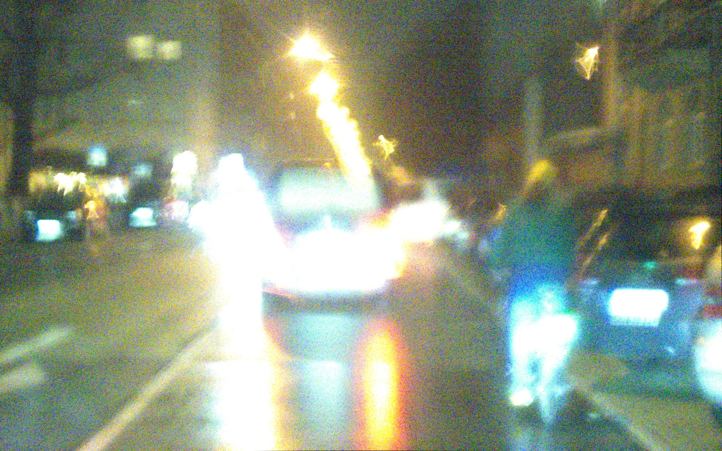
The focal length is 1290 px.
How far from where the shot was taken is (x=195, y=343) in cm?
1314

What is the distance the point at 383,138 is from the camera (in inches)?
2453

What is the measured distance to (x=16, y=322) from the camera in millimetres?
14572

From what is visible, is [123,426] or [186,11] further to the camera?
[186,11]

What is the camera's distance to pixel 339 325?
1701 centimetres

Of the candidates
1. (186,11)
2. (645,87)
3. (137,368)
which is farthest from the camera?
(186,11)

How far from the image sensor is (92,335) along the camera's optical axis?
13831 mm

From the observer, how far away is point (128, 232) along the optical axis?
164ft

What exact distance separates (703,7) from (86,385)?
22.8 metres

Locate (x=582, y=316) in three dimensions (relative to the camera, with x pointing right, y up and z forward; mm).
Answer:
(1535, -653, 8832)

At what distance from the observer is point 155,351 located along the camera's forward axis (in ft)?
40.7

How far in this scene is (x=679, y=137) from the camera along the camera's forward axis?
35537 millimetres

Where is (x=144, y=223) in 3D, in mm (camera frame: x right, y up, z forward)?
(-8393, -108, 50470)

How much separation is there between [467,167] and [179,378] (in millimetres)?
26803

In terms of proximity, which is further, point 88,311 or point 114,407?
point 88,311

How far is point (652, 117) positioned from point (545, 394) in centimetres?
3221

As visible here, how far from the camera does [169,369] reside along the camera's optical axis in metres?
11.2

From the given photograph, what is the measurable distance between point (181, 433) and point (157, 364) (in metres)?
2.72

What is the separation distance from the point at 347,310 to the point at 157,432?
8850mm

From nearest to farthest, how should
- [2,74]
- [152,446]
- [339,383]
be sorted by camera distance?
[152,446] → [339,383] → [2,74]

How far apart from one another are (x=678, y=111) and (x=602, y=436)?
2850 centimetres

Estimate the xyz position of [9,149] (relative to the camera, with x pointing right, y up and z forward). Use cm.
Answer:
(-2091, 423, 7723)

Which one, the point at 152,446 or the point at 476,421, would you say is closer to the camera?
the point at 152,446
